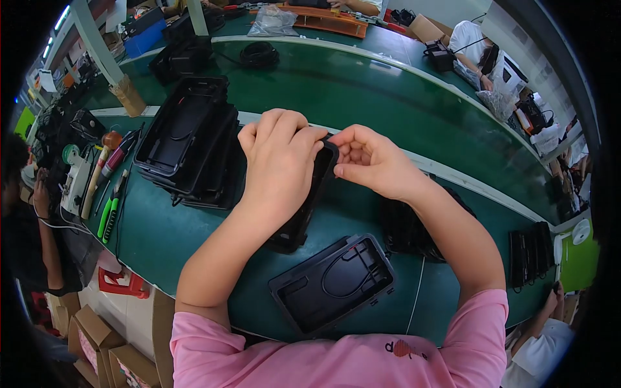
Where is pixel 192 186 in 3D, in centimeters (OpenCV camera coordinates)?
(-15.6, -1.1, 24.6)

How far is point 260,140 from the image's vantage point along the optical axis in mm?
199

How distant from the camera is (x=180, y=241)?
35.0cm

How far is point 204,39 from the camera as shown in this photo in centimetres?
46.0

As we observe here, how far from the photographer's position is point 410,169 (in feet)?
0.687

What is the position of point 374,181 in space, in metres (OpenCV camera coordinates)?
(0.080, -0.015, 0.215)

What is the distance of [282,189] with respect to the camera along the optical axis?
187 mm

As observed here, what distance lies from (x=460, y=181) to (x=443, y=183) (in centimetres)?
7.4

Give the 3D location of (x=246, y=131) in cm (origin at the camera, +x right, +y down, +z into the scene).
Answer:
(-6.2, -7.0, 20.5)

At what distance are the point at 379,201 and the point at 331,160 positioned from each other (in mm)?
156

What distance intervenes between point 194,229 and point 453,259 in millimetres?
463

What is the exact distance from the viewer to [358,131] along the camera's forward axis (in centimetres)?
22.6

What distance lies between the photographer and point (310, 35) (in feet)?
1.932

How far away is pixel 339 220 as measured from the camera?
1.178 feet

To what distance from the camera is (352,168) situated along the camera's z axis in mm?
231
